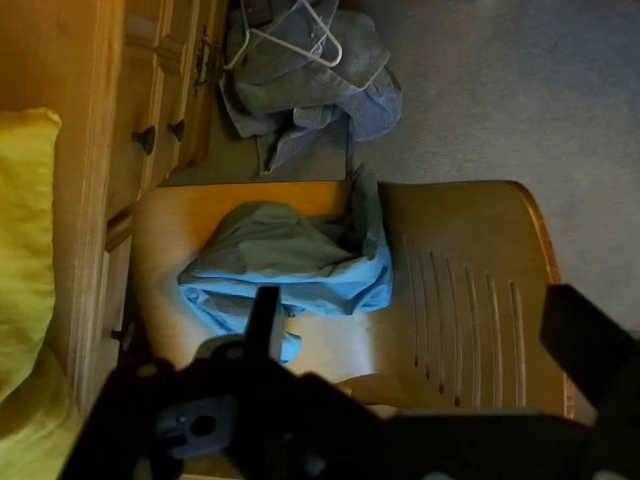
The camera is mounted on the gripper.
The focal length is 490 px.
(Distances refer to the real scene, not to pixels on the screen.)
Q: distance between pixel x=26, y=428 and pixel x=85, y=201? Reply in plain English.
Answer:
That's roughly 17.8 cm.
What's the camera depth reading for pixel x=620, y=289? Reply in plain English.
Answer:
Its depth is about 130.8 cm.
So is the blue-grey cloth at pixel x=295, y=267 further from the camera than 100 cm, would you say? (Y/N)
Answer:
N
